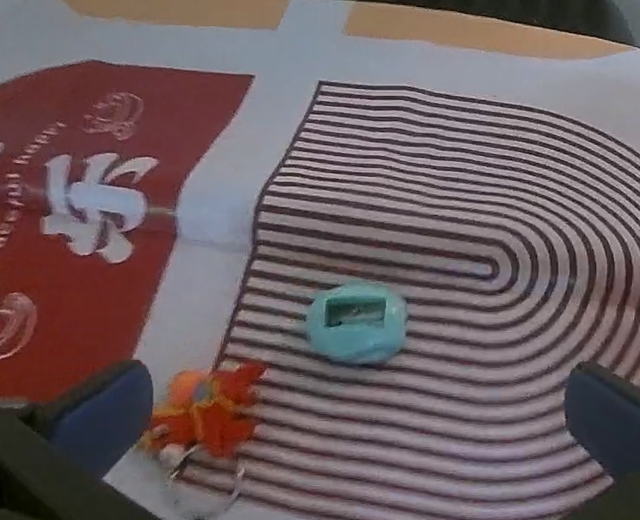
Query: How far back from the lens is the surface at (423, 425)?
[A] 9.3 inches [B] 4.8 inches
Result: A
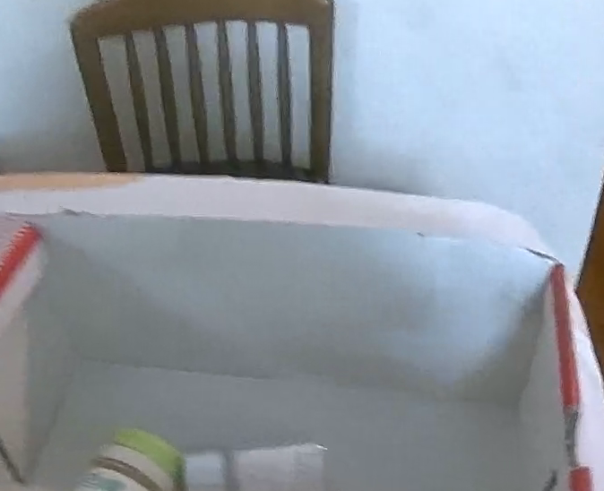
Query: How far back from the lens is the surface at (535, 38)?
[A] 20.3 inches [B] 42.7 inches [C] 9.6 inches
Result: B
